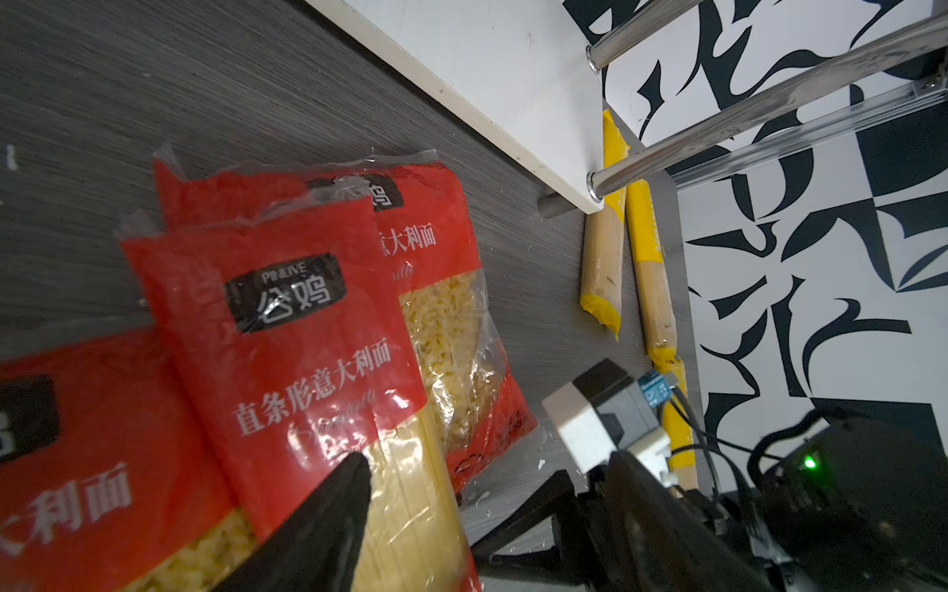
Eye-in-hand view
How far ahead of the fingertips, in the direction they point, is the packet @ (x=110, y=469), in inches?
0.6 in.
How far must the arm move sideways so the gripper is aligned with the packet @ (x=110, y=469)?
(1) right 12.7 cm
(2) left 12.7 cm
2
